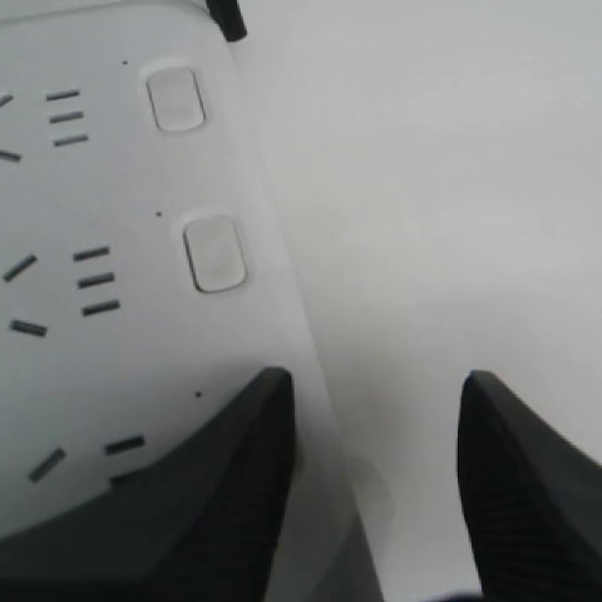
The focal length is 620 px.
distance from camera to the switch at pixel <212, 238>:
13.9cm
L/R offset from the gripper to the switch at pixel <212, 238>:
left 3.6cm
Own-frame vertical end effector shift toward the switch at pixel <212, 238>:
up
